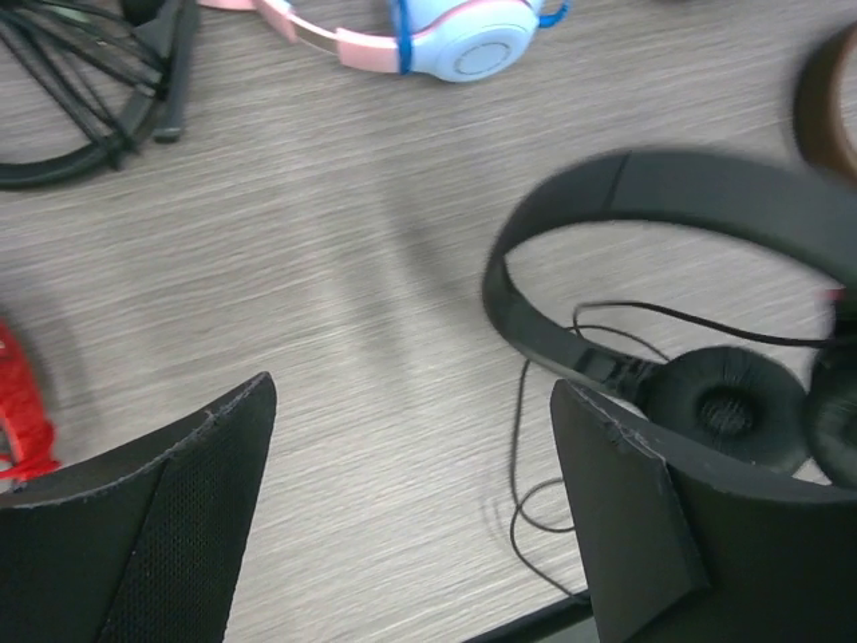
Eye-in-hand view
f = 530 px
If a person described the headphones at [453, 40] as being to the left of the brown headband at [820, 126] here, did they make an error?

No

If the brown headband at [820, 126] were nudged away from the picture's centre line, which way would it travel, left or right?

Right

